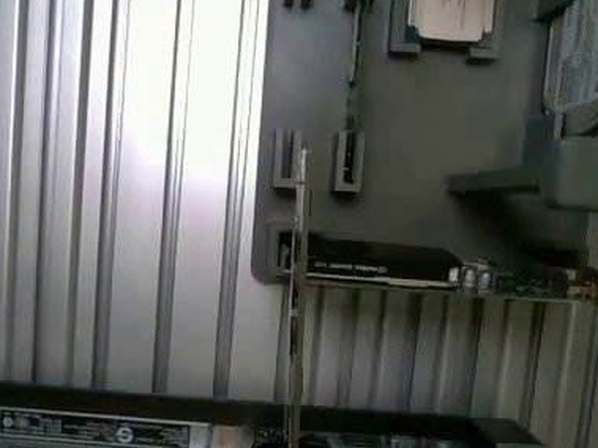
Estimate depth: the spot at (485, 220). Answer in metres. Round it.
approx. 0.40 m

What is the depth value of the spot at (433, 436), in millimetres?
approx. 385 mm

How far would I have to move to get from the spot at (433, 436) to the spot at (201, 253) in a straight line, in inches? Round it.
approx. 7 in

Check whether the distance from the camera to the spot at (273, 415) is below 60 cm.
yes

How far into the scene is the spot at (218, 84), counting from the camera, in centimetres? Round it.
approx. 39 cm

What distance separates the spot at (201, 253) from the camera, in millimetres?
approx. 388 mm

